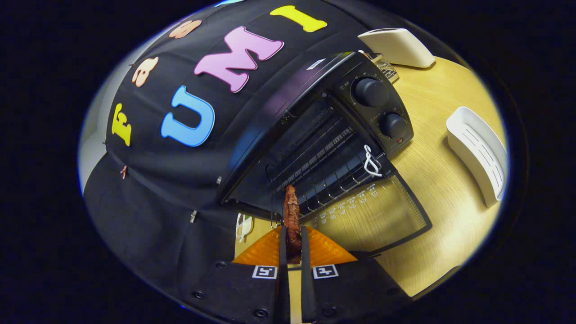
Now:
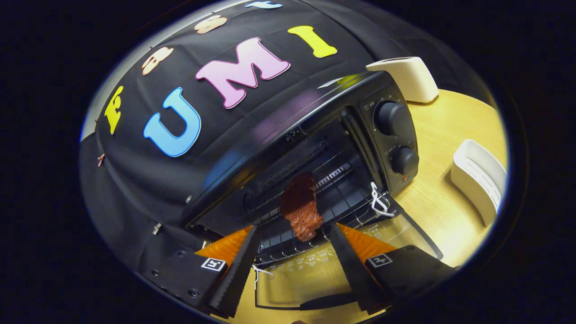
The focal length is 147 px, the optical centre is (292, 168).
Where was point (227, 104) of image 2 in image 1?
[233, 89]
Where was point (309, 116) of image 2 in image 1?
[295, 103]
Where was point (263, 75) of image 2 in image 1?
[260, 57]
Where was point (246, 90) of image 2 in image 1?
[248, 73]
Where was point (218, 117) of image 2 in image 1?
[228, 101]
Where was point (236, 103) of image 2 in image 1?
[242, 86]
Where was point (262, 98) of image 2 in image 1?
[266, 77]
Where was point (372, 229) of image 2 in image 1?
[370, 188]
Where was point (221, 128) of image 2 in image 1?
[234, 110]
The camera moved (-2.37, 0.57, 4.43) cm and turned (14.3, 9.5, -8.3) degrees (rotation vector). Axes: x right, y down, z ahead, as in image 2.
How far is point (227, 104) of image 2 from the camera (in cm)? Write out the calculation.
Same point in image 1: (233, 89)
Lens distortion: too large to triangulate
Depth by eye ≈ 54.0 cm
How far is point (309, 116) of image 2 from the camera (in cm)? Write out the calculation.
Same point in image 1: (295, 103)
Lens distortion: too large to triangulate
Depth by eye ≈ 9.9 cm
